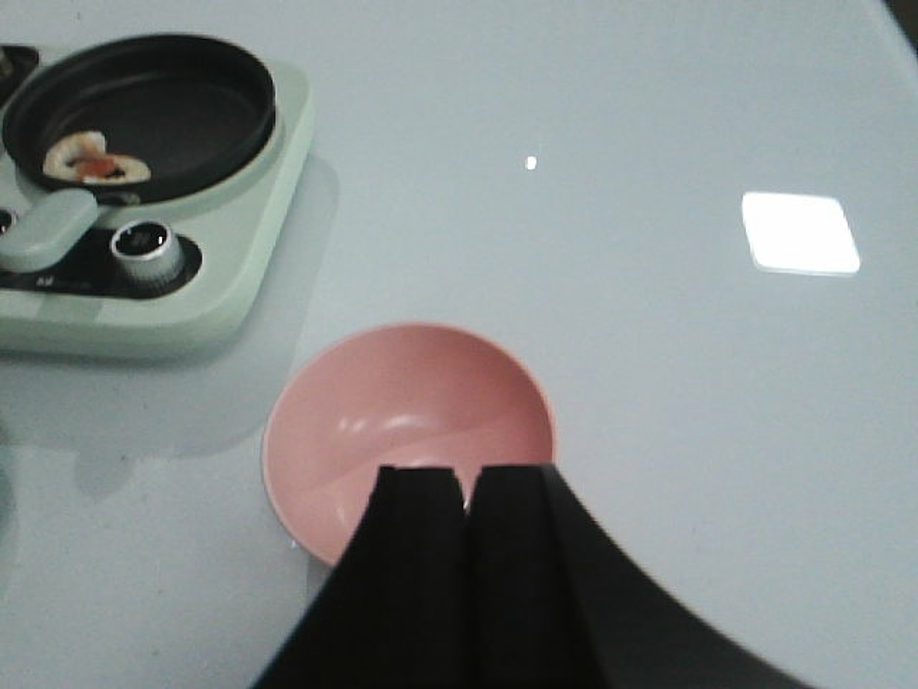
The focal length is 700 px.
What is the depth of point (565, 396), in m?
0.41
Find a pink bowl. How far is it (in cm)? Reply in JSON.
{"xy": [406, 394], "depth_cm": 39.3}
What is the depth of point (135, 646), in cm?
32.1
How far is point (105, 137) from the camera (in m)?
0.47
